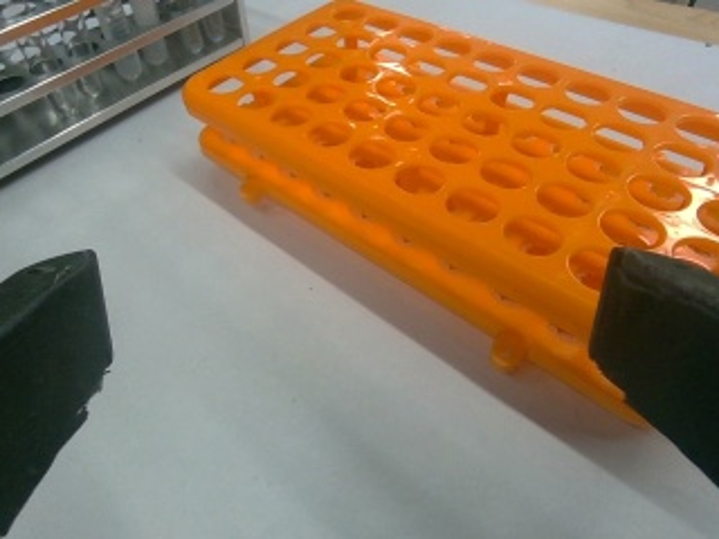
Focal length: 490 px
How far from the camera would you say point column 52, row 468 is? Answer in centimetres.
16.1 cm.
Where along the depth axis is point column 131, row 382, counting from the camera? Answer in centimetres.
18.2 cm.
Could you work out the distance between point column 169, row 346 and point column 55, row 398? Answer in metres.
0.129 m.
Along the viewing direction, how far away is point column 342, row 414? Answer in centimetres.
17.6 cm.
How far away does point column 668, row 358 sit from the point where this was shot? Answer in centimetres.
7.5 cm.
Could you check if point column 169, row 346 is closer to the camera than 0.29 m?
Yes.
